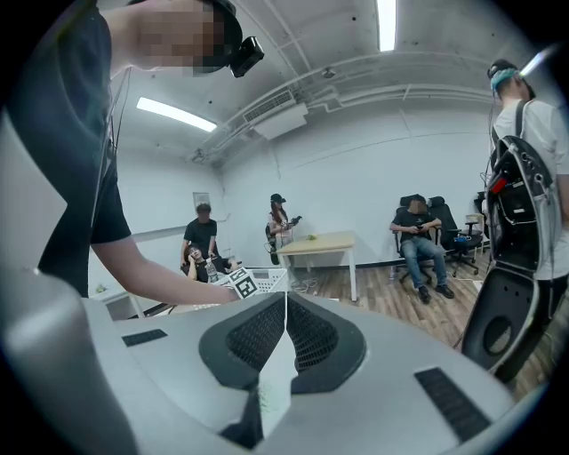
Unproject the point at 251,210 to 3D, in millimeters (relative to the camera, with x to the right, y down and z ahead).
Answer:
(-818, -402, 3149)

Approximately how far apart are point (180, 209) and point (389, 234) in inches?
160.83

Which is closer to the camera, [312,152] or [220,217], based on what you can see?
[312,152]

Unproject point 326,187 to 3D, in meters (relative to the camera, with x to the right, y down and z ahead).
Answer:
(0.745, -0.706, 2.330)

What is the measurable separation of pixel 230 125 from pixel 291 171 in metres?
1.563

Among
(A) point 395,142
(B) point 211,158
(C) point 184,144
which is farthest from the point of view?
(B) point 211,158

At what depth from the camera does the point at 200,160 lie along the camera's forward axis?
2822mm

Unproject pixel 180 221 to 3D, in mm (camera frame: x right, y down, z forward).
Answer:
(-2236, -112, 2439)

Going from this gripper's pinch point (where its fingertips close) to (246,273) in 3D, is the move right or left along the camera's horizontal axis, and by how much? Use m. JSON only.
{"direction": "left", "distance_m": 0.113}

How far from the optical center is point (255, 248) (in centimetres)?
326.0

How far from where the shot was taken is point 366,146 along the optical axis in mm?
1900

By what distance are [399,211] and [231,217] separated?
3629 mm

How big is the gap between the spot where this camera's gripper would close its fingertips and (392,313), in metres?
1.701

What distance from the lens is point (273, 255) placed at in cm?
229.5

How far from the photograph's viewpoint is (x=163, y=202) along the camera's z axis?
2141 millimetres

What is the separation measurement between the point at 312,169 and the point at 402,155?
1600mm

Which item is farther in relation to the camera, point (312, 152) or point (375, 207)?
point (312, 152)

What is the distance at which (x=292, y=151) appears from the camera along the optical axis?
2496mm

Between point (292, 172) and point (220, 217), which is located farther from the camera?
point (220, 217)

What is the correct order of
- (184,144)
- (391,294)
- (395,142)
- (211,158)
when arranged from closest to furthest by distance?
(391,294)
(395,142)
(184,144)
(211,158)

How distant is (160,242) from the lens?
2.053m

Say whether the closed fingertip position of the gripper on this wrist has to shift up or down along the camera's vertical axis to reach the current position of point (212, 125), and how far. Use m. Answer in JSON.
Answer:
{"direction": "up", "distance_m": 1.636}

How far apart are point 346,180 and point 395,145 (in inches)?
42.28

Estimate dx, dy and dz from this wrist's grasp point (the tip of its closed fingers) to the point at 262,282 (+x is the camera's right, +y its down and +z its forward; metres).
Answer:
(-0.087, 0.175, 0.424)

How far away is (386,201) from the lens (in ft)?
6.270

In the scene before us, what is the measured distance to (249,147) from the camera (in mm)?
2931

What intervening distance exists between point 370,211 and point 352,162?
0.895 meters
